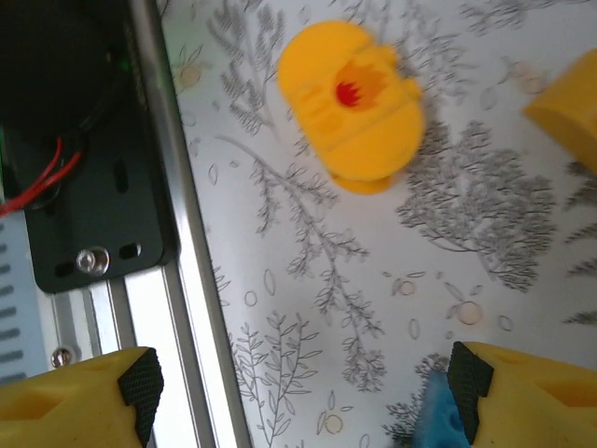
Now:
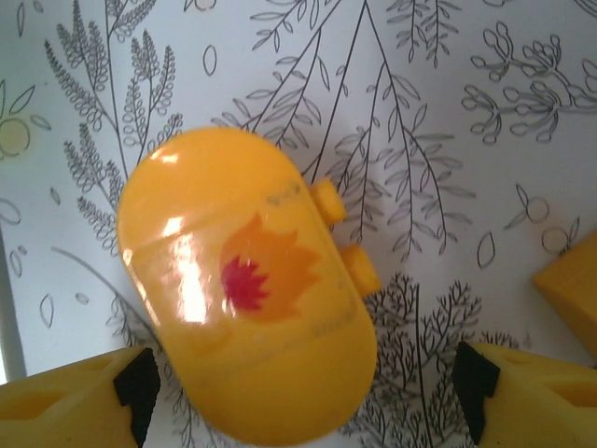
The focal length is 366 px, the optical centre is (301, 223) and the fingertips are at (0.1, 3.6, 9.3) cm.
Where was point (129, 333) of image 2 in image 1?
[265, 181]
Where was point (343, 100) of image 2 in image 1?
[386, 25]
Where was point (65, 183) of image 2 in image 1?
[221, 97]
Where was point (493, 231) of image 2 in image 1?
[491, 86]
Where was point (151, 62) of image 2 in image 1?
[269, 22]
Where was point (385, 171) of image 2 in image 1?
[418, 61]
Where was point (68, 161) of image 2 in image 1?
[223, 84]
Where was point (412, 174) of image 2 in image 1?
[434, 61]
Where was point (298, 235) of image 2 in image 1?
[373, 66]
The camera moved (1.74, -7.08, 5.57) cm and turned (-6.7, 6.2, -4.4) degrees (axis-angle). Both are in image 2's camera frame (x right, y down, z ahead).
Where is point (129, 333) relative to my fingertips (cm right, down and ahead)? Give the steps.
In image 1: (265, 181)
Lens distortion: small
Corrected for the turn = (265, 181) rotated by (6.7, -6.2, 4.4) degrees = (228, 131)
Shift in y = 131 - 333 = -202 px
Pixels from centre = 131 - 223 = -92 px
Depth = (focal length × move down - pixels from centre × move ahead) / shift = (366 × (-7.08) - (-92) × 5.57) / (-202) = (-2591.28 - (-512.44)) / (-202) = -2078.84 / (-202) = 10.3 cm
Right of the camera = (x - centre x) × depth / focal length = (129 - 301) × 10.3 / 366 = -4.8 cm
Down from the camera = (y - centre y) × depth / focal length = (333 - 223) × 10.3 / 366 = 3.1 cm
Offset = (right, down, depth) - fingertips = (-4.8, 3.1, 10.3) - (0.1, 3.6, 9.3) = (-4.9, -0.5, 1.0) cm
Between the fingers? no
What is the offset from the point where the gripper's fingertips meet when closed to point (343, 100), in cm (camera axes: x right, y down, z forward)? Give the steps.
In image 1: (386, 25)
Lens distortion: small
Corrected for the turn = (386, 25) rotated by (6.7, -6.2, 4.4) degrees = (367, -23)
Shift in y = -23 - 100 = -123 px
Pixels from centre = -23 - 223 = -246 px
Depth = (focal length × move down - pixels from centre × move ahead) / shift = (366 × (-7.08) - (-246) × 5.57) / (-123) = (-2591.28 - (-1370.22)) / (-123) = -1221.06 / (-123) = 9.9 cm
Right of the camera = (x - centre x) × depth / focal length = (343 - 301) × 9.9 / 366 = 1.1 cm
Down from the camera = (y - centre y) × depth / focal length = (100 - 223) × 9.9 / 366 = -3.3 cm
Offset = (right, down, depth) - fingertips = (1.1, -3.3, 9.9) - (0.1, 3.6, 9.3) = (1.0, -6.9, 0.6) cm
Between the fingers? no
